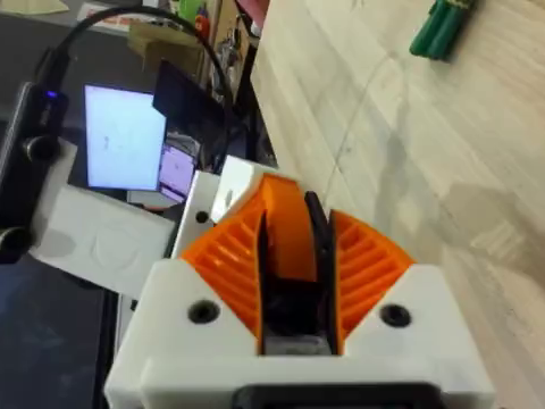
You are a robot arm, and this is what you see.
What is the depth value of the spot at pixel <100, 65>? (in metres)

The spot at pixel <100, 65> lies at roughly 2.485 m from the camera.

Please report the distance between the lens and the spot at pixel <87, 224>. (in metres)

Looking through the camera, the spot at pixel <87, 224> is about 0.272 m away.

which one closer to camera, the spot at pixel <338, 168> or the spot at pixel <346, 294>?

Of the spot at pixel <338, 168> and the spot at pixel <346, 294>, nearest the camera position is the spot at pixel <346, 294>.

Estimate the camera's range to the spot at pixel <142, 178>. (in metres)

The spot at pixel <142, 178> lies at roughly 2.165 m from the camera.

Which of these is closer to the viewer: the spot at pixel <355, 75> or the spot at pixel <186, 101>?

When the spot at pixel <355, 75> and the spot at pixel <186, 101> are compared by distance to the camera, the closer is the spot at pixel <355, 75>.

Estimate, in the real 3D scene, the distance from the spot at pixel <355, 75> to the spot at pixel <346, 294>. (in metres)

The distance separating the spot at pixel <355, 75> and the spot at pixel <346, 294> is roughly 0.372 m.

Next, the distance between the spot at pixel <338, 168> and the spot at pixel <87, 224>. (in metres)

The real-world distance between the spot at pixel <338, 168> and the spot at pixel <87, 224> is approximately 0.286 m.

